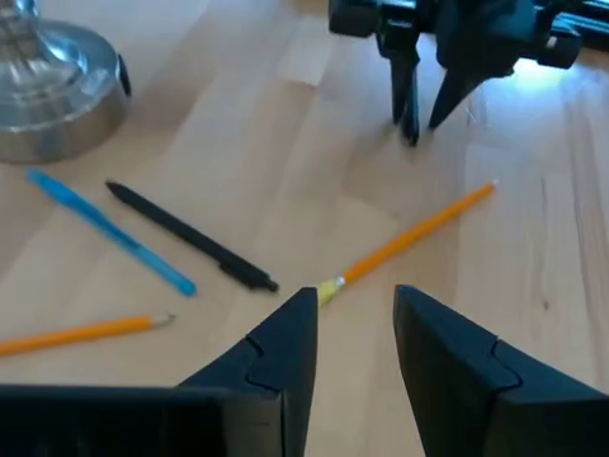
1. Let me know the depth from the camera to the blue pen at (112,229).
10.9 inches.
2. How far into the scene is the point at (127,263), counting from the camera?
10.5 inches.
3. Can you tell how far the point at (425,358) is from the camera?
3.2 inches.
